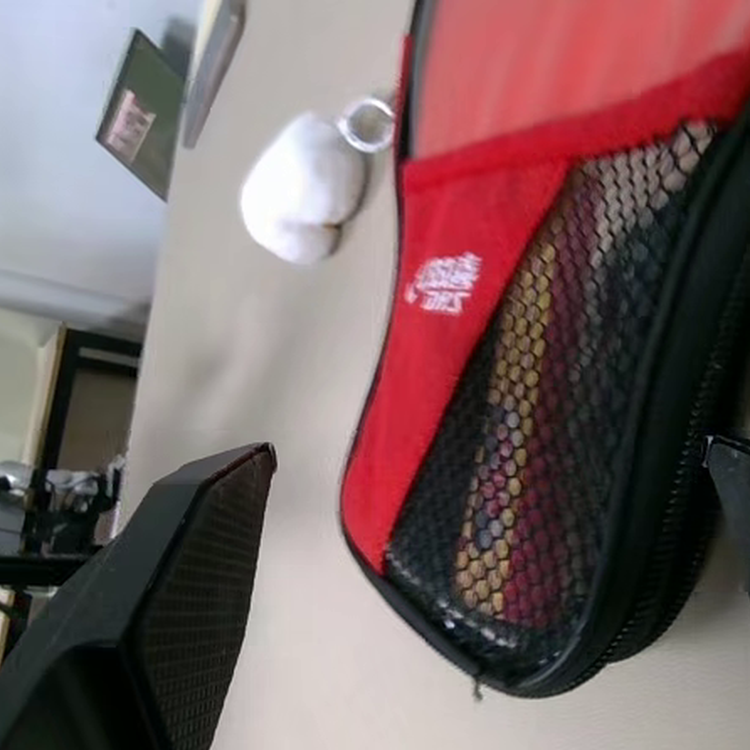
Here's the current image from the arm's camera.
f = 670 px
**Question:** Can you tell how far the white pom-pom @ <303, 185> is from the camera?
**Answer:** ~26.8 centimetres.

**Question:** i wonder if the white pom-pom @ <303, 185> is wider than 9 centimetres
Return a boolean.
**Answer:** False

